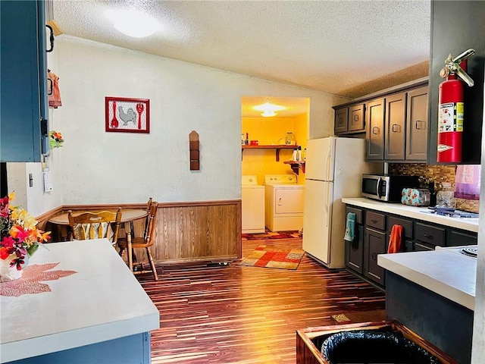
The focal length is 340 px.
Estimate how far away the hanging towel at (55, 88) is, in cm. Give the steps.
Endpoints: (51, 71), (54, 108)
Physical size ≈ 30.3 cm
Size in the image = √((54 - 51)² + (108 - 71)²) = 37 px
Distance from the camera = focal length · physical size / size in the image = 340 · 30.3 / 37 = 278.4 cm
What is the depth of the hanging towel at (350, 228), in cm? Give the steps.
Endpoints: (352, 212), (348, 241)
Physical size ≈ 33.3 cm
Size in the image = √((352 - 348)² + (241 - 212)²) = 29 px
Distance from the camera = focal length · physical size / size in the image = 340 · 33.3 / 29 = 390.4 cm
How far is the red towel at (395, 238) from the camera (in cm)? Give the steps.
Endpoints: (397, 224), (393, 253)
Physical size ≈ 27.0 cm
Size in the image = √((397 - 393)² + (253 - 224)²) = 29 px
Distance from the camera = focal length · physical size / size in the image = 340 · 27.0 / 29 = 316.6 cm
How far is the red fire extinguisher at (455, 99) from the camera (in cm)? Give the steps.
Endpoints: (459, 54), (455, 163)
Physical size ≈ 37.7 cm
Size in the image = √((459 - 455)² + (163 - 54)²) = 109 px
Distance from the camera = focal length · physical size / size in the image = 340 · 37.7 / 109 = 117.6 cm
